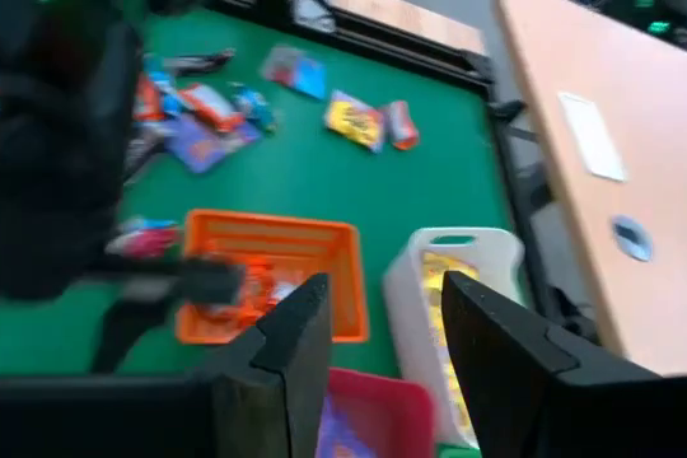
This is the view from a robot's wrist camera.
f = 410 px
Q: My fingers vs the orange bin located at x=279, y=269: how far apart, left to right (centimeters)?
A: left: 8 centimeters
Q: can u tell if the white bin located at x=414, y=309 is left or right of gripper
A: right
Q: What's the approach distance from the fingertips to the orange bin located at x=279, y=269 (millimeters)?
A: approximately 270 millimeters
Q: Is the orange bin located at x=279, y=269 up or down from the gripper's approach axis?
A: down
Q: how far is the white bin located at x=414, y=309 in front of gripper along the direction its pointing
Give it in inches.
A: approximately 9 inches
